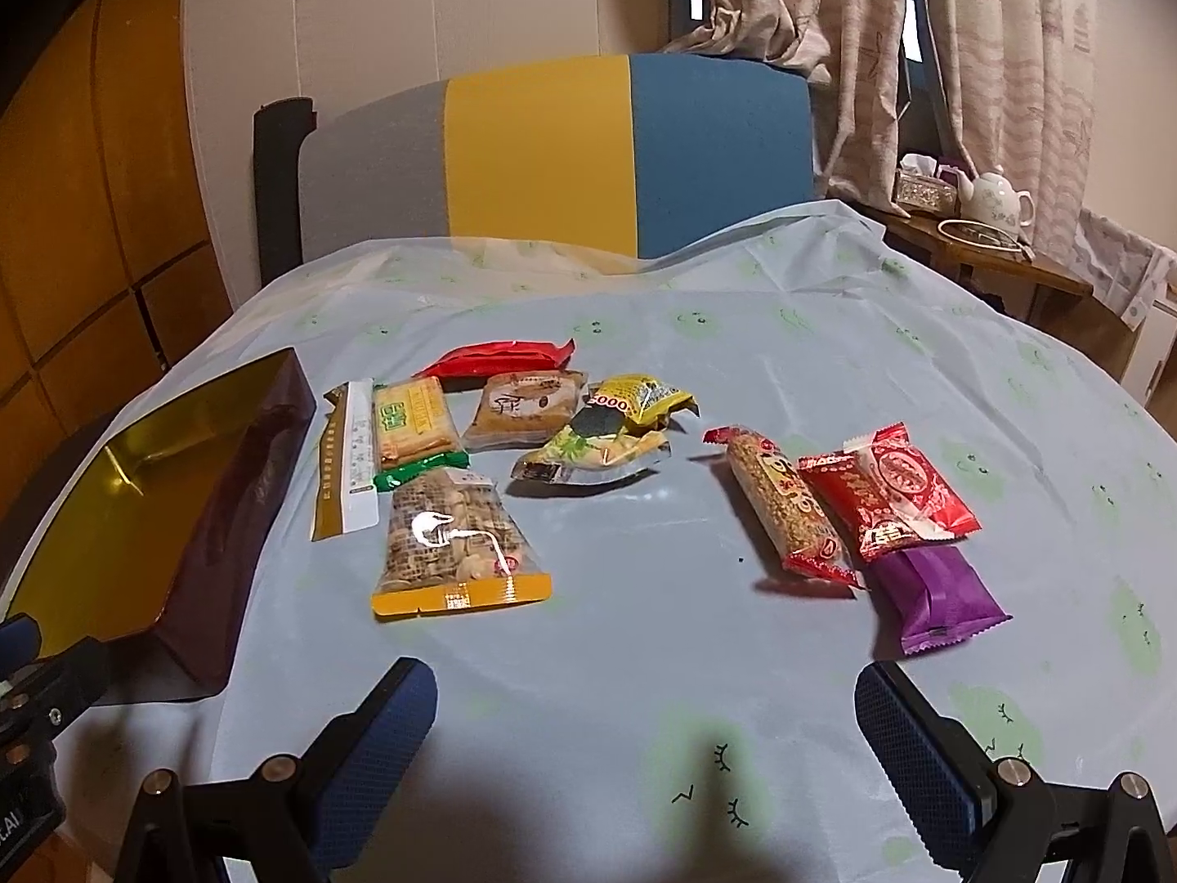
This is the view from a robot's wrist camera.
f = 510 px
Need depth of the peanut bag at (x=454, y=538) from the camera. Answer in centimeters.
About 21.1 centimeters.
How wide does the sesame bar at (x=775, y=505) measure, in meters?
Somewhere near 0.029 meters.
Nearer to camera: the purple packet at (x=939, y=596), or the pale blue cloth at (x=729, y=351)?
Going with the purple packet.
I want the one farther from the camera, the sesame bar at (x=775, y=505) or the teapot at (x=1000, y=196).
The teapot.
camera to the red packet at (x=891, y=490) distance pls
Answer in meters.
0.246 meters from the camera.
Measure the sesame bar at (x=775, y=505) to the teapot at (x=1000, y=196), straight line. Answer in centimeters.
I get 110.3 centimeters.
